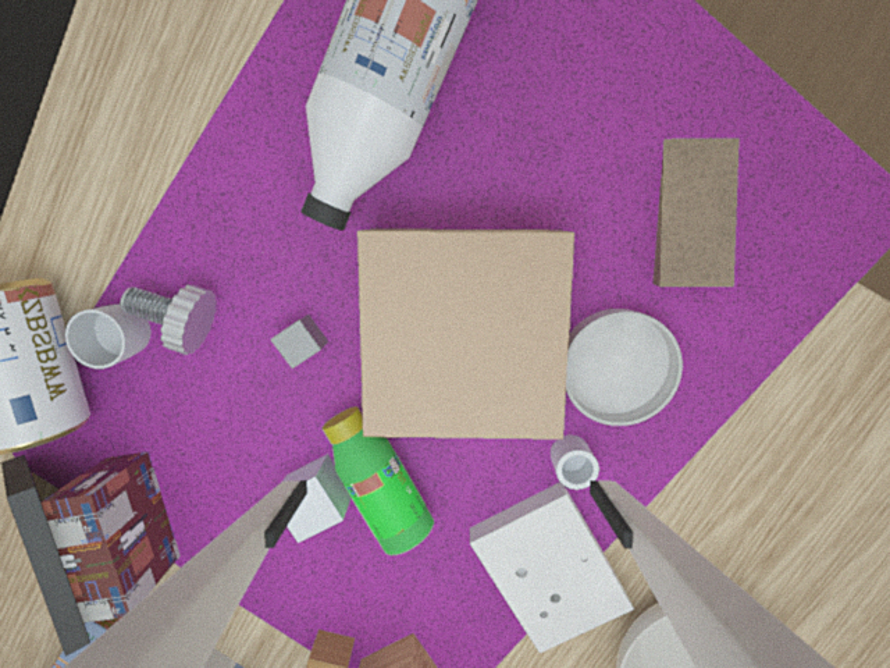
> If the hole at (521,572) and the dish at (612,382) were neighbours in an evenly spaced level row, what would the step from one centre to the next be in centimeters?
approx. 17.8 cm
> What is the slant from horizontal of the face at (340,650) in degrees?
approx. 90 deg
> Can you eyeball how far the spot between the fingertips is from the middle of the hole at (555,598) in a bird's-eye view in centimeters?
approx. 22.9 cm
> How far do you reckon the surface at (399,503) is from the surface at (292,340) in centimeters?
approx. 14.0 cm
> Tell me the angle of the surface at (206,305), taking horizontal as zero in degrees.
approx. 90 deg
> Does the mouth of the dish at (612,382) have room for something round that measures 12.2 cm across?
nope
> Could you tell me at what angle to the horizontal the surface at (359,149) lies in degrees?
approx. 35 deg
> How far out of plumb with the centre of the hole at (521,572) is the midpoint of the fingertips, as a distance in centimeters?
approx. 19.9 cm
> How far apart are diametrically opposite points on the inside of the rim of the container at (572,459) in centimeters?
approx. 2.3 cm
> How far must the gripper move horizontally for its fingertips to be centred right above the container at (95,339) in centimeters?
approx. 25.0 cm
